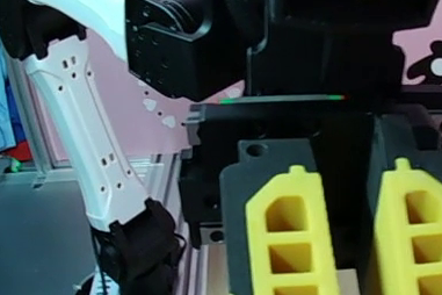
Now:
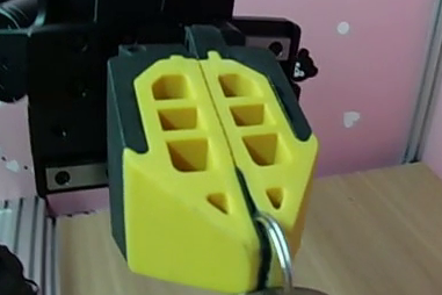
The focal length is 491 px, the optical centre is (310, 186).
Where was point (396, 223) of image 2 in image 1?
out of view
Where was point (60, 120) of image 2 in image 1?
moved
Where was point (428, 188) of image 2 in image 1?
out of view
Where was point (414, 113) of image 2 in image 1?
out of view
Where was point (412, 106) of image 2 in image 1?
out of view
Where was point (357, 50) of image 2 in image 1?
out of view
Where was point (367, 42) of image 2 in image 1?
out of view
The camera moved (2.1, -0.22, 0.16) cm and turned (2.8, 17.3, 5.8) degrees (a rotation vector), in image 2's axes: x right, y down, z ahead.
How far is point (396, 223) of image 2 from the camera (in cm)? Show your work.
In image 1: out of view, so can't triangulate
Depth by eye ~ 81.1 cm
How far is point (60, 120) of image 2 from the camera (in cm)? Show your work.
In image 1: it moved, so can't triangulate
Depth by eye ~ 14.2 cm
